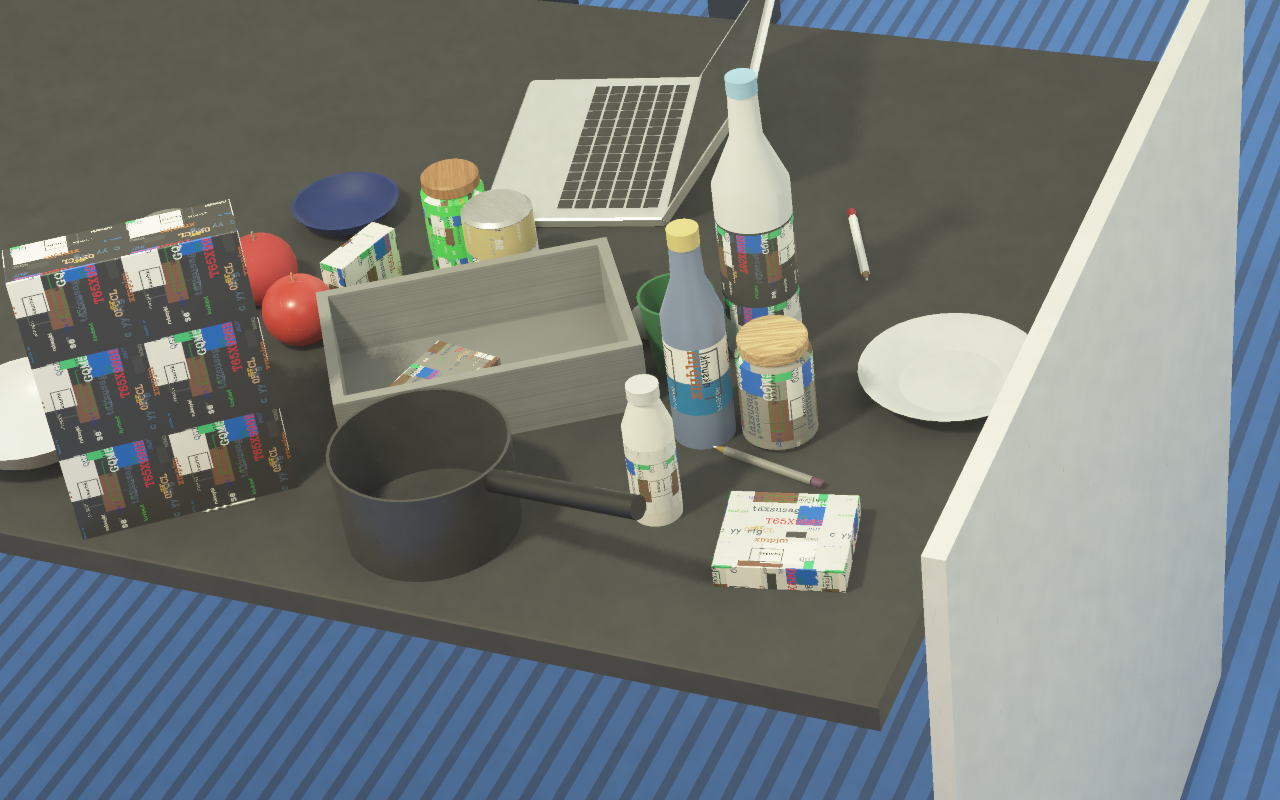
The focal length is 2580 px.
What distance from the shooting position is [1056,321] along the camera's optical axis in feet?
7.365

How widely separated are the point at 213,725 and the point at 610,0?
212.9 centimetres

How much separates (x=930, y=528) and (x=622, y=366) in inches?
13.90

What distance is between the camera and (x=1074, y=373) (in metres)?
2.336

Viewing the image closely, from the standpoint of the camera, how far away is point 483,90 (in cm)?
306.0

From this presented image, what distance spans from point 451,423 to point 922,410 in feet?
1.465

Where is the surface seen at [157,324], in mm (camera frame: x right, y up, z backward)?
(-436, 68, -2331)

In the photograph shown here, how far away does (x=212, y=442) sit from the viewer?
7.928 ft

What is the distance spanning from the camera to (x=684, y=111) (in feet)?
9.664

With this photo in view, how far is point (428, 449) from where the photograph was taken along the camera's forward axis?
2451 millimetres

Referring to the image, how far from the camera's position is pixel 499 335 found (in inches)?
103.81

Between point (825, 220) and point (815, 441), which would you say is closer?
point (815, 441)

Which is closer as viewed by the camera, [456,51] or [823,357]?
[823,357]

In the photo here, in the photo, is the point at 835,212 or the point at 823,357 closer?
the point at 823,357

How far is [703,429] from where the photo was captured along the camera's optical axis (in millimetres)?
2437

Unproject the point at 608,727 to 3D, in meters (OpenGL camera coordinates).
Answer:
(-0.043, -0.446, -3.514)

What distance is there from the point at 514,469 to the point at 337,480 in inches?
6.40
